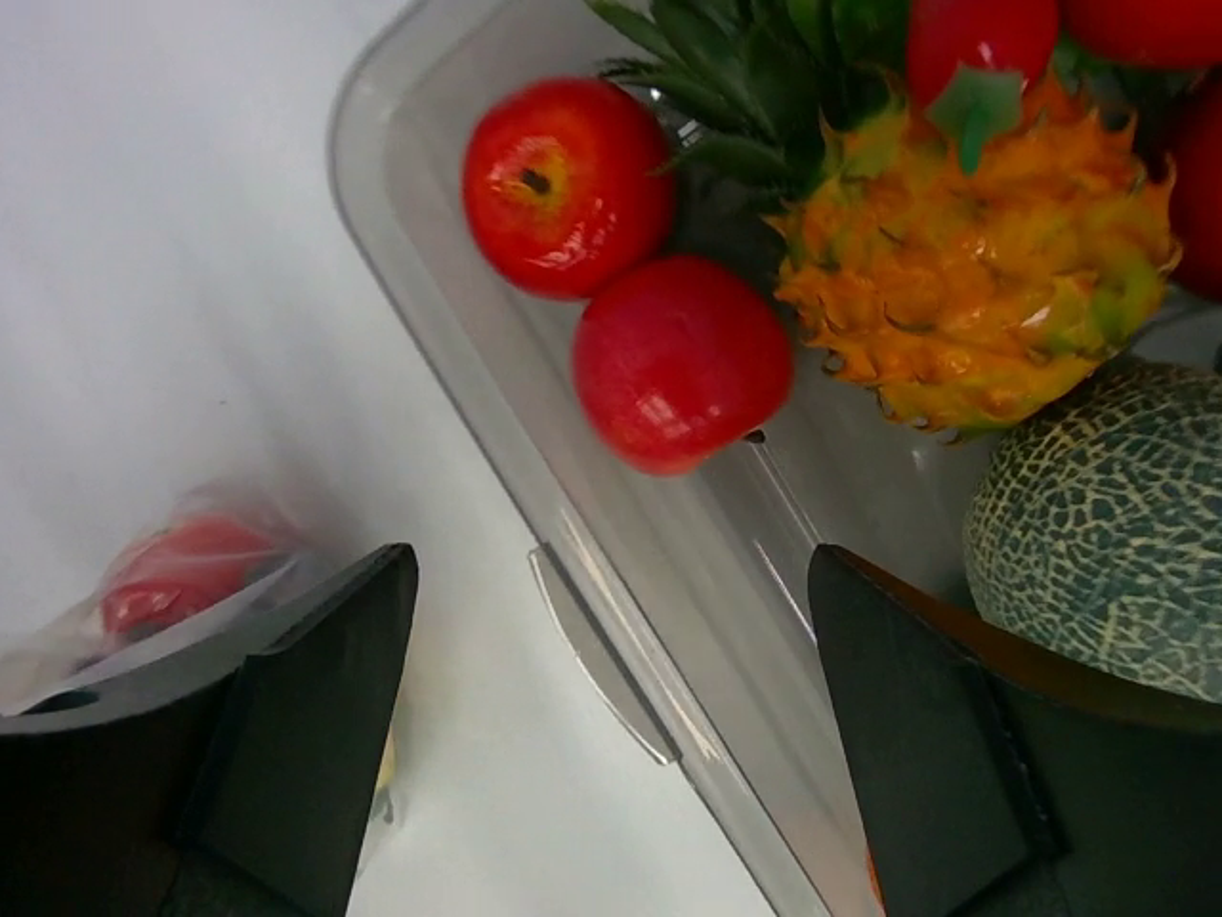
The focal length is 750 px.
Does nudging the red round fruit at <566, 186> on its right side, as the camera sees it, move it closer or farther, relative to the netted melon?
farther
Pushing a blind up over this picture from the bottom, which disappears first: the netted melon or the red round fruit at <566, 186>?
the netted melon
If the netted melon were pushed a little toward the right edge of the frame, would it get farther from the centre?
yes
